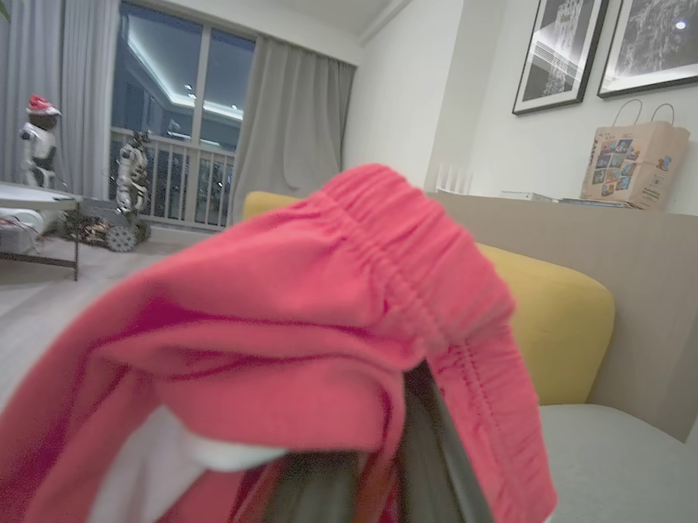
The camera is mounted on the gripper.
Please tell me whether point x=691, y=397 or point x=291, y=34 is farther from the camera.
point x=291, y=34
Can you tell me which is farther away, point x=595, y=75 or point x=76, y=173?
point x=76, y=173
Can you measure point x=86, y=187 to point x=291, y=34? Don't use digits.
seven feet
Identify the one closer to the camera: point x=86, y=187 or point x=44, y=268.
point x=44, y=268
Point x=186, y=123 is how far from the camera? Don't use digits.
twelve feet
